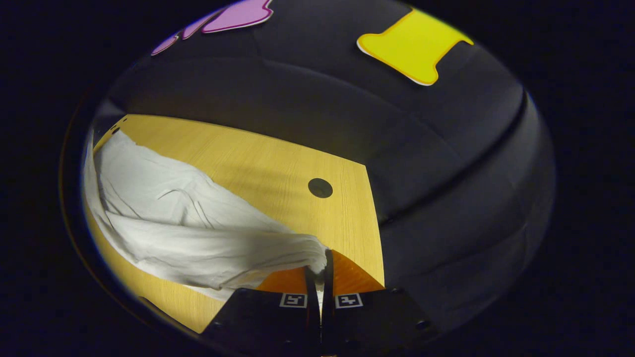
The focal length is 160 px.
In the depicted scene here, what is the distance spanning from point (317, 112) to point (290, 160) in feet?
0.497

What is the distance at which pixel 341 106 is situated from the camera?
26.8 centimetres

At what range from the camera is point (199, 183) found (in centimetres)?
23.4

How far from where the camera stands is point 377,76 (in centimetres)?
18.8

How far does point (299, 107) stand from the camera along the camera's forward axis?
0.285 m

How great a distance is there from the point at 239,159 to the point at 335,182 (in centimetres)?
23.4

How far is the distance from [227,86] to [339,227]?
0.405 m

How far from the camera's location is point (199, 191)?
0.225m

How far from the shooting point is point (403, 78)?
0.586 feet

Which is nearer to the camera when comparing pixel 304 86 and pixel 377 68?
pixel 377 68

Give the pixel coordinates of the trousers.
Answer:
(163,218)

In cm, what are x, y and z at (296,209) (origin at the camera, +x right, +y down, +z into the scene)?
(-4.1, 5.8, 29.2)

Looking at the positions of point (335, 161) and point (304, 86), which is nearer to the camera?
point (304, 86)

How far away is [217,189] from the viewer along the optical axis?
0.787 feet

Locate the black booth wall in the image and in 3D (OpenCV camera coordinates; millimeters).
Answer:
(397, 148), at (191, -92, 346)

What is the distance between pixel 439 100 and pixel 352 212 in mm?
324

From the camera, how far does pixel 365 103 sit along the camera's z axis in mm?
251

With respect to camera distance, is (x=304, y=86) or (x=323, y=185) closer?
(x=304, y=86)

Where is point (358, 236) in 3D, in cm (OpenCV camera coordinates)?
(7.9, 12.2, 29.4)
